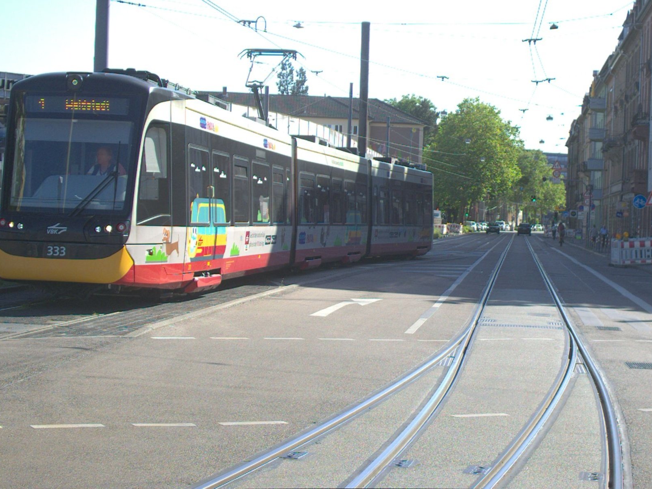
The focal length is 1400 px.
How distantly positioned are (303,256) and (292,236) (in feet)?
7.83

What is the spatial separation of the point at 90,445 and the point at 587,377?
712cm

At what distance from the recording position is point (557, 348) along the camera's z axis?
60.2 feet

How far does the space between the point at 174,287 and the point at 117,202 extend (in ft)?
5.33

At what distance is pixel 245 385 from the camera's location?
43.0ft

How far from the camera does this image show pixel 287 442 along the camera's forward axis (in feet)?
33.1

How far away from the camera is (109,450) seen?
9304 mm

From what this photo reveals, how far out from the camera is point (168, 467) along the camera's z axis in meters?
8.94

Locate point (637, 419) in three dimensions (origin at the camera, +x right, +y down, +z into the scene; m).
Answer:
(2.66, 1.48, 11.88)

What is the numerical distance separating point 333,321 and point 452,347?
3386 mm

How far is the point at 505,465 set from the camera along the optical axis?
9445mm

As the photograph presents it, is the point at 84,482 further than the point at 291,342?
No

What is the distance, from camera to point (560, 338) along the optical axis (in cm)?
1993

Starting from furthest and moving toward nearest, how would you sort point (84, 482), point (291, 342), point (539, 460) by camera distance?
point (291, 342) > point (539, 460) > point (84, 482)

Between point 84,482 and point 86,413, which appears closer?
point 84,482

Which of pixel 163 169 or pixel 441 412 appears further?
pixel 163 169

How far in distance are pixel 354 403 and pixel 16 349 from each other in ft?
16.2

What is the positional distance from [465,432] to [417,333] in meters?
8.69

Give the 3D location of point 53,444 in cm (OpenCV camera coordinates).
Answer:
(-185, 135, 953)

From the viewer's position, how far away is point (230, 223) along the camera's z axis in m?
24.1

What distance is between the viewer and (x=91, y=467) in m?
8.78

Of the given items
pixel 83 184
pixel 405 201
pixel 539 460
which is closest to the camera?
pixel 539 460

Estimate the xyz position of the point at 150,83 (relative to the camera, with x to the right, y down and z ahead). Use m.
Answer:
(-2.67, -2.43, 21.21)
